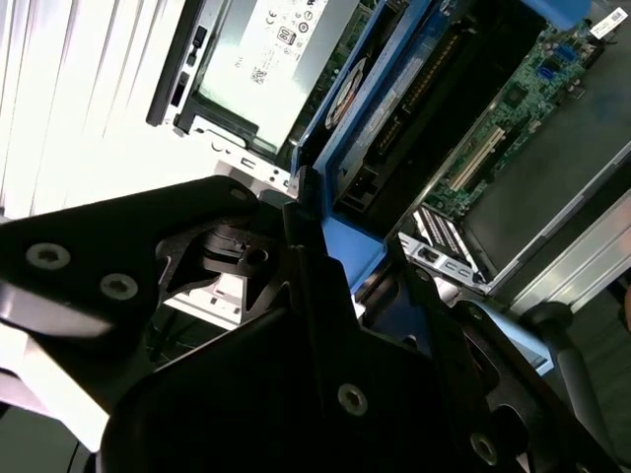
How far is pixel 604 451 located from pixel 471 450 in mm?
46

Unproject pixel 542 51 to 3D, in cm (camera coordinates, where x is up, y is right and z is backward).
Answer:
(19.2, 23.9, -40.4)

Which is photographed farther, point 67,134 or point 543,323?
point 543,323

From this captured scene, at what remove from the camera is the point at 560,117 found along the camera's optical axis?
1.376 ft

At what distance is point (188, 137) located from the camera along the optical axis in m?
0.298

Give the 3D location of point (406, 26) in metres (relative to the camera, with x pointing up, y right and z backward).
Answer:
(0.072, 0.032, -0.133)

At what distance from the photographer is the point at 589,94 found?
39.6 centimetres

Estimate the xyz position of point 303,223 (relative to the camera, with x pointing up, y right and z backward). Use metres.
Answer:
(0.003, -0.003, -0.114)

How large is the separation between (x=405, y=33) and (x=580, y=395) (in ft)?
1.932

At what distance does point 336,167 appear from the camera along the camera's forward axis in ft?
0.510

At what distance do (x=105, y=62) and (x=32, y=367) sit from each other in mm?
463

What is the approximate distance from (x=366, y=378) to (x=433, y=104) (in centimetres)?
9.1

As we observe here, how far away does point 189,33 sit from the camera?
0.264 metres

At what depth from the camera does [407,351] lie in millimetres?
90

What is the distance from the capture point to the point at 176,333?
1438 millimetres

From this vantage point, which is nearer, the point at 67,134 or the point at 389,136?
the point at 389,136

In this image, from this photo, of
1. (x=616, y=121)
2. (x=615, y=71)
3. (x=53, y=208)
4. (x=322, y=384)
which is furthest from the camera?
(x=53, y=208)

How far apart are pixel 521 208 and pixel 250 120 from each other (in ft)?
0.924

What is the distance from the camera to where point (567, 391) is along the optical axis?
539mm

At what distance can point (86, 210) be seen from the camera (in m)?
0.078

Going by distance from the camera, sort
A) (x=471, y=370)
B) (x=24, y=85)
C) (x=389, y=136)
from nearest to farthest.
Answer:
1. (x=471, y=370)
2. (x=389, y=136)
3. (x=24, y=85)

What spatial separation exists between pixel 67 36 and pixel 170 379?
1.621 feet

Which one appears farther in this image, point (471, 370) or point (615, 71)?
point (615, 71)
